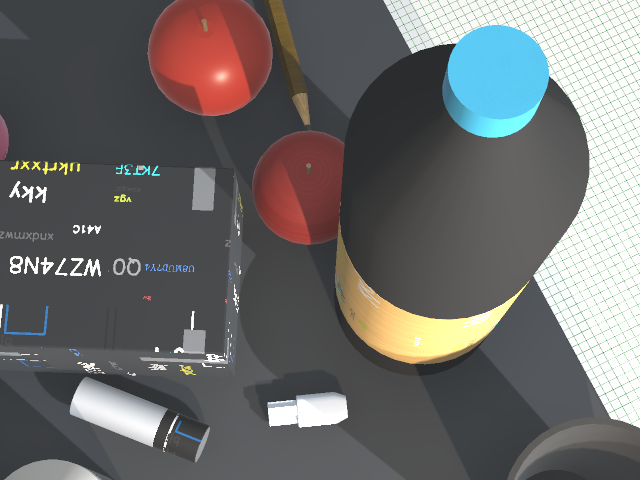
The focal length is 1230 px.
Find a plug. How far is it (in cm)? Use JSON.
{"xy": [309, 410], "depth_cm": 63.7}
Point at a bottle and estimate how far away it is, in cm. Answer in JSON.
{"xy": [452, 197], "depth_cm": 40.2}
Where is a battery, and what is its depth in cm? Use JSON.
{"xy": [139, 419], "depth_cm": 62.6}
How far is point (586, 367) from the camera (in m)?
1.52
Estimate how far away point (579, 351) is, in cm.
152.6
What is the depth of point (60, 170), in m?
0.60
